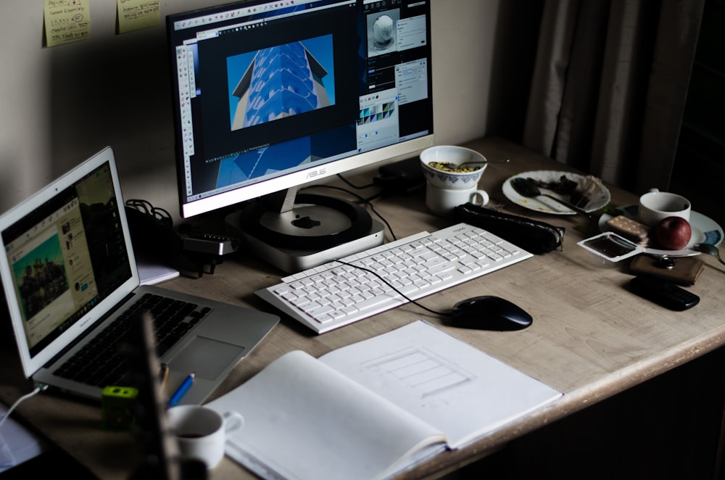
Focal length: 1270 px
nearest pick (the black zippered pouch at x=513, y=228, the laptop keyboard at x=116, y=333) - the laptop keyboard
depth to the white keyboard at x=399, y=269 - 1.95 m
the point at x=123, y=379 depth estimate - 1.68 m
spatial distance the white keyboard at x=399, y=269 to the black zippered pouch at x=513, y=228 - 0.23 m
